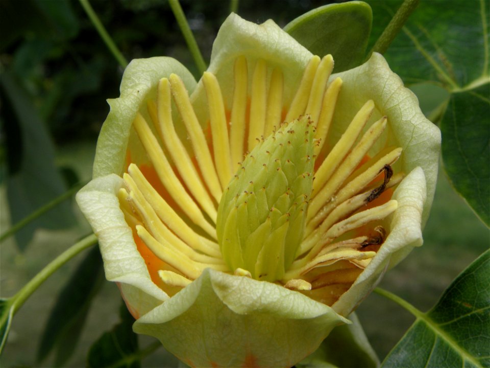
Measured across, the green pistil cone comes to 0.6 in.
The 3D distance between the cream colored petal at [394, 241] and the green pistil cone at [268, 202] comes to 1.1 in.
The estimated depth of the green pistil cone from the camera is 6.0 in.
